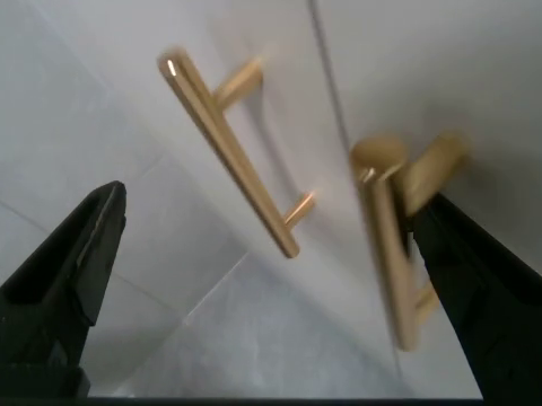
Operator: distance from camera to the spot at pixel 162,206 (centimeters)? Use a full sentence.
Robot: Along the camera's viewing axis, the spot at pixel 162,206 is 60.5 centimeters out.
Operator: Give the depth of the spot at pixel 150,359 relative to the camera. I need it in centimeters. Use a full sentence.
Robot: The distance between the lens and the spot at pixel 150,359 is 83.6 centimeters.
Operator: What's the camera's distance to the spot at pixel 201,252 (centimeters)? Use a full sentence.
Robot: The distance from the camera to the spot at pixel 201,252 is 73.6 centimeters.
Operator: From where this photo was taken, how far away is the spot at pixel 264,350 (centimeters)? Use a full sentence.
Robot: The z-distance from the camera to the spot at pixel 264,350 is 78.2 centimeters.
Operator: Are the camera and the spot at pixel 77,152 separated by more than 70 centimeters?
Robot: no
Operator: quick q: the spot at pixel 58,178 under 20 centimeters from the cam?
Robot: no
